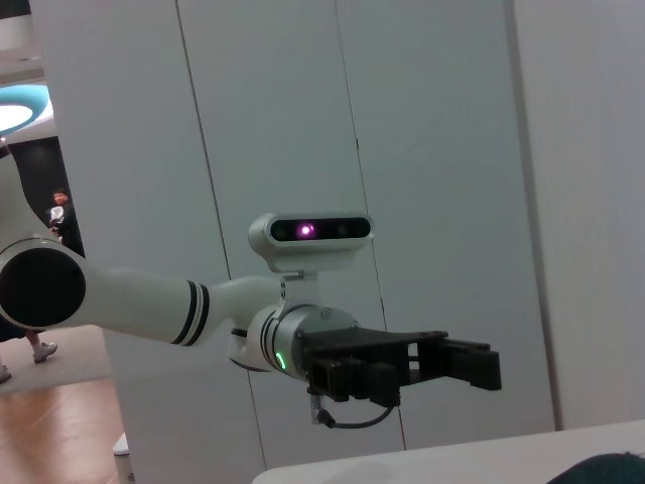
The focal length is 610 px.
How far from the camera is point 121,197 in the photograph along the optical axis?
1.49m

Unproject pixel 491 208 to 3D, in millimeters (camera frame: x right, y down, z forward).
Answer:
(372, -82, 1407)

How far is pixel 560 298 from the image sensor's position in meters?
1.34

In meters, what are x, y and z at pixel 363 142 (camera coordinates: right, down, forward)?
(0.079, -0.235, 1.416)

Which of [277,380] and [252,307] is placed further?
[277,380]

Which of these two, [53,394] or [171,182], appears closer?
[171,182]

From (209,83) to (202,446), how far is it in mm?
891

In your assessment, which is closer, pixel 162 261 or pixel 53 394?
pixel 162 261

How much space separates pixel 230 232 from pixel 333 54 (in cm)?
48.1

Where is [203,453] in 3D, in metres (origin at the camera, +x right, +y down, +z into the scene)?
(-0.317, 0.526, 1.545)

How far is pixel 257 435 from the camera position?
152.1cm

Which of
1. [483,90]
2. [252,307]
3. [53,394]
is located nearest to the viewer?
[252,307]

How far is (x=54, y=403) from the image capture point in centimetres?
293.1

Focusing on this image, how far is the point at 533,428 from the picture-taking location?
1.48 meters

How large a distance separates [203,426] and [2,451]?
1406 millimetres

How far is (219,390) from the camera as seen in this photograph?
1517 mm

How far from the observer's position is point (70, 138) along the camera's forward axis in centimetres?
148.6

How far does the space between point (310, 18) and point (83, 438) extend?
1922 millimetres

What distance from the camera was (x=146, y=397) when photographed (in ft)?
5.04

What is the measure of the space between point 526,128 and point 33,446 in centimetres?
223.1

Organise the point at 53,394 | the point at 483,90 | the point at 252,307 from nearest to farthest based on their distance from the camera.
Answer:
1. the point at 252,307
2. the point at 483,90
3. the point at 53,394

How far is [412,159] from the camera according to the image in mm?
1410

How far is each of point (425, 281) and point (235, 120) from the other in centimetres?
59.0
